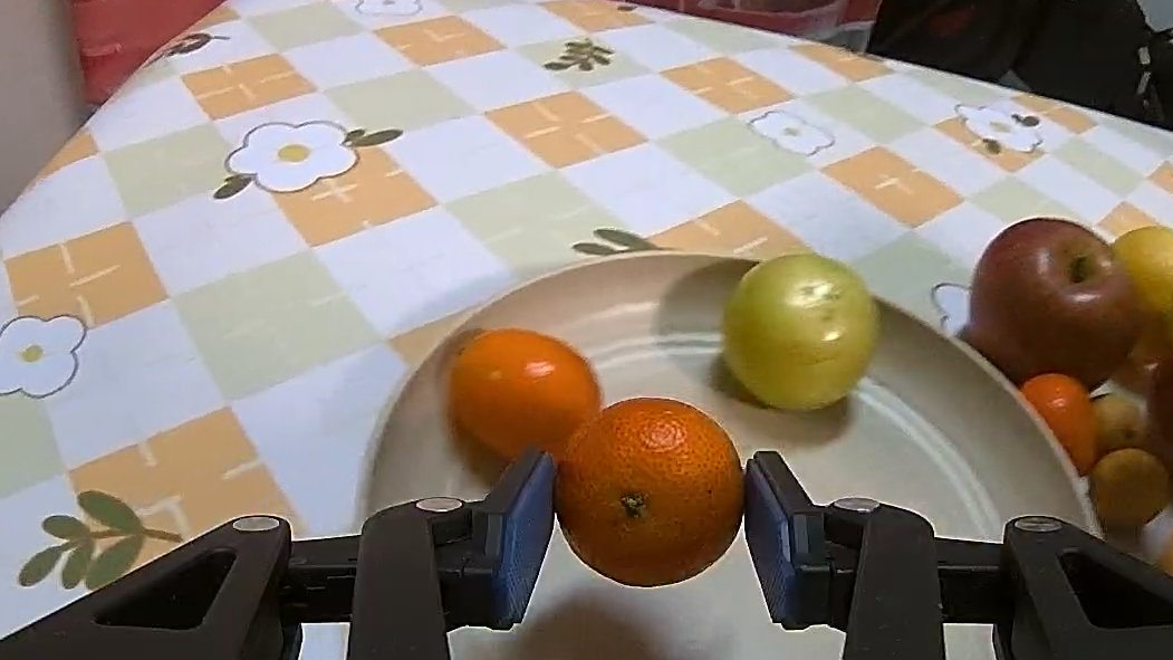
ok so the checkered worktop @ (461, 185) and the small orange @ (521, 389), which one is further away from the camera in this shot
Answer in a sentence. Of the checkered worktop @ (461, 185) and the small orange @ (521, 389), the camera is farther from the checkered worktop.
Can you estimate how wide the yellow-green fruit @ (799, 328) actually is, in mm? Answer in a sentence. The yellow-green fruit @ (799, 328) has a width of 47 mm.
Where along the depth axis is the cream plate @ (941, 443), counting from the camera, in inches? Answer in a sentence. From the viewpoint of this photo, the cream plate @ (941, 443) is 9.8 in away.
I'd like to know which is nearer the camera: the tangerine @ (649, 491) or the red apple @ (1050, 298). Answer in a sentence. Of the tangerine @ (649, 491) and the red apple @ (1050, 298), the lower depth value goes to the tangerine.
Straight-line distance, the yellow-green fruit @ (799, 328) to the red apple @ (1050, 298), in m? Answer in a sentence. Taking depth into account, the yellow-green fruit @ (799, 328) and the red apple @ (1050, 298) are 0.094 m apart.
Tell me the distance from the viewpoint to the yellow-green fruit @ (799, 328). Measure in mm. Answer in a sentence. From the lens, the yellow-green fruit @ (799, 328) is about 233 mm away.
